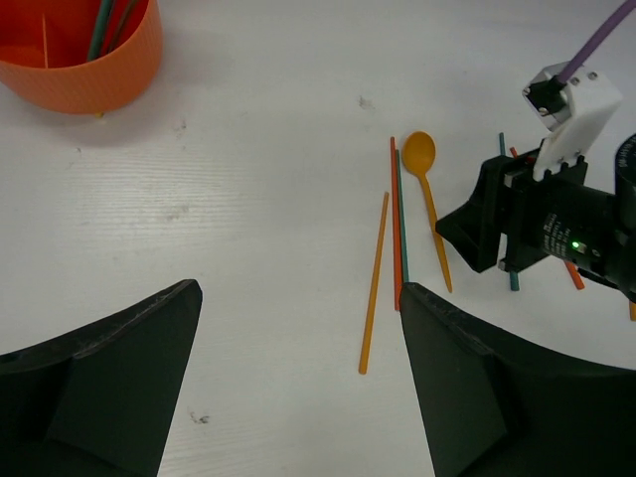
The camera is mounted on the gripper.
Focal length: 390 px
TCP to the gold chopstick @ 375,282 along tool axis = 140 mm.
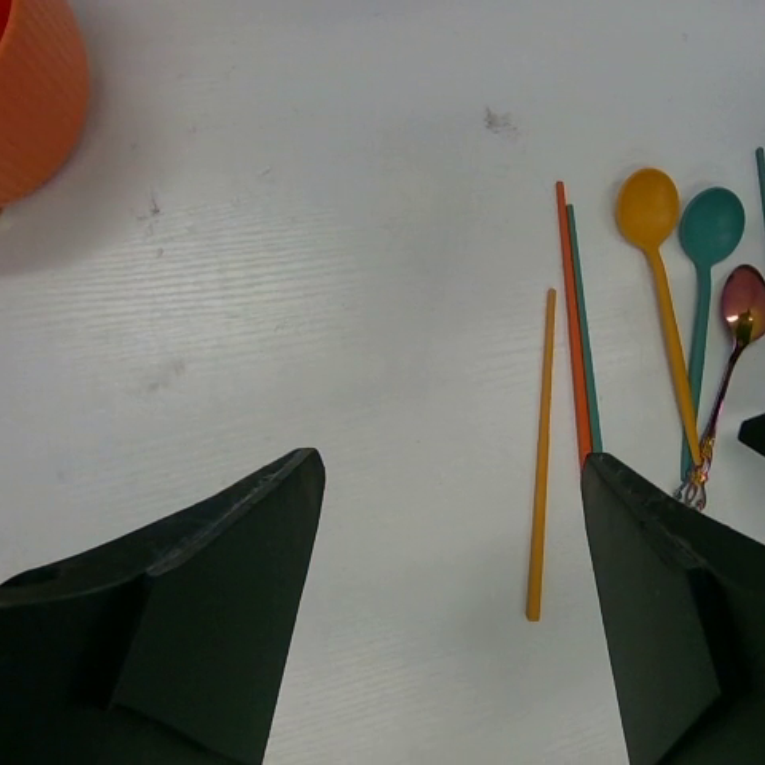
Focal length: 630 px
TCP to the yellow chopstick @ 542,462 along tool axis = 111 mm.
